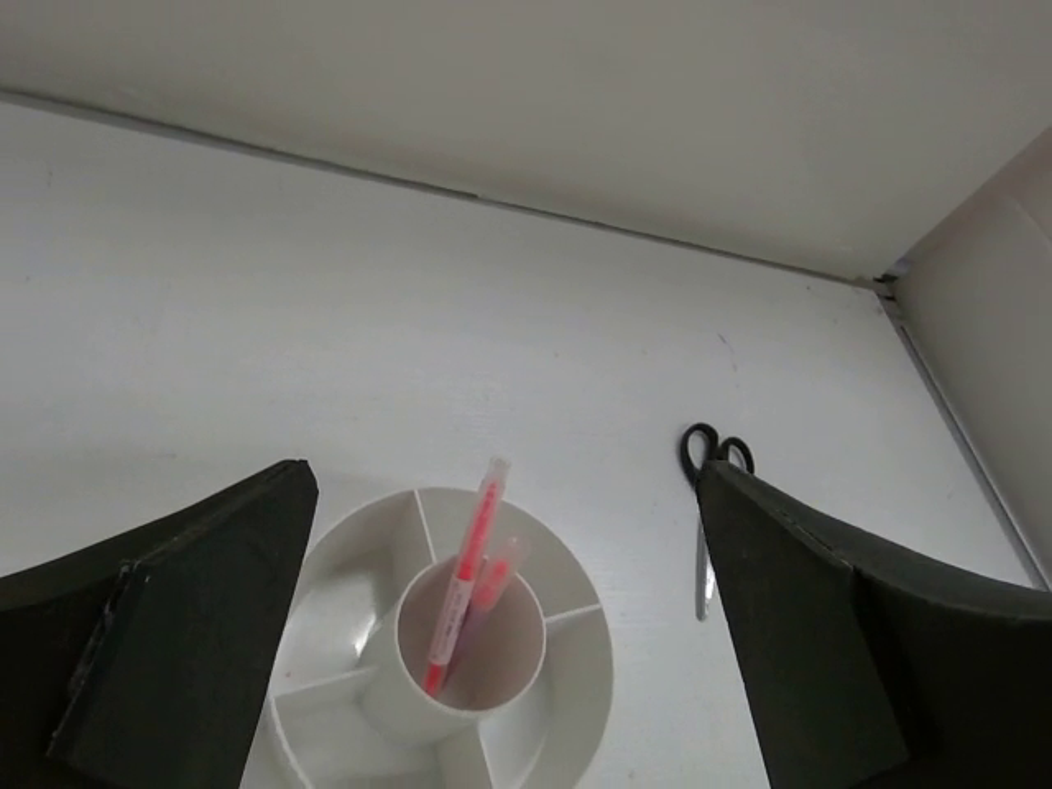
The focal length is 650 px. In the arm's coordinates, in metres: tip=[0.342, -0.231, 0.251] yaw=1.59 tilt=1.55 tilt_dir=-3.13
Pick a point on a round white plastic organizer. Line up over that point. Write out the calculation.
Round white plastic organizer: pixel (352, 727)
Where the gripper would land: (398, 633)
Error right in the picture ≈ 0.000 m
Error up in the picture ≈ -0.017 m
Picture right, in the arm's axes = (cos(yaw), sin(yaw)) = (cos(1.59), sin(1.59)) = (-0.019, 1.000)
Picture up, in the arm's axes = (-sin(yaw), cos(yaw)) = (-1.000, -0.019)
Move = error right * picture right + error up * picture up = 0.000 * (-0.019, 1.000) + (-0.017) * (-1.000, -0.019) = (0.017, 0.000) m
New position = tip + move = (0.342, -0.231) + (0.017, 0.000) = (0.359, -0.231) m
Length of the move = sqrt(0.017^2 + 0.000^2) = 0.017 m
Already lined up (within 0.02 m)? 0.017 < 0.02, so yes
